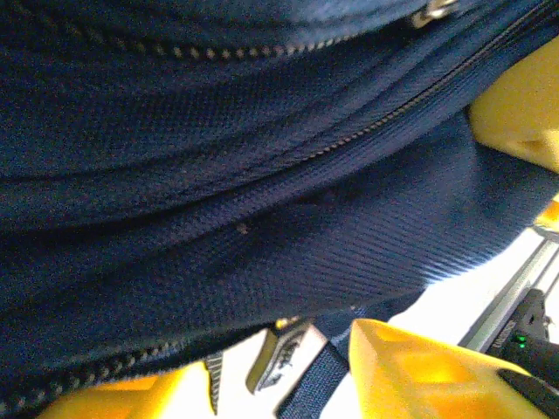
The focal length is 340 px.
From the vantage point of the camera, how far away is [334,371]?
181 mm

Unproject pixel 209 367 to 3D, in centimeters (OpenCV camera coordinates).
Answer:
(-1.6, 3.7, 7.9)

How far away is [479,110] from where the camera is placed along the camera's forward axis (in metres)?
0.084

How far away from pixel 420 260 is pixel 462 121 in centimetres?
3.8

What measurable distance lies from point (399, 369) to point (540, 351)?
31.7 centimetres

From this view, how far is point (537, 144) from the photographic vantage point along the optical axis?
76mm

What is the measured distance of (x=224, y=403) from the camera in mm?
141

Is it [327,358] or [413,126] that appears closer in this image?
[413,126]

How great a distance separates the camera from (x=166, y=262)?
0.062m

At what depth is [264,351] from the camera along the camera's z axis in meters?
0.150

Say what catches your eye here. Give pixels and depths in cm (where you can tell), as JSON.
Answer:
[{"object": "fabric", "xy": [263, 193]}, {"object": "strap", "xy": [322, 384], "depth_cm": 17.5}]

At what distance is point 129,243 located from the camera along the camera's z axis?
60 mm

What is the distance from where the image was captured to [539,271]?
1.253 ft

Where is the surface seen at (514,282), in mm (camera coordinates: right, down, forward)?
(231, 74, 336)

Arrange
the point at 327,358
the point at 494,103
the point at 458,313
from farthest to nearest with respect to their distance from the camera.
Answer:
1. the point at 458,313
2. the point at 327,358
3. the point at 494,103

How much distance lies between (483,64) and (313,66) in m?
0.042

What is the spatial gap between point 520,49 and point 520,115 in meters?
0.014

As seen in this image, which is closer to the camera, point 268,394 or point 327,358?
point 268,394
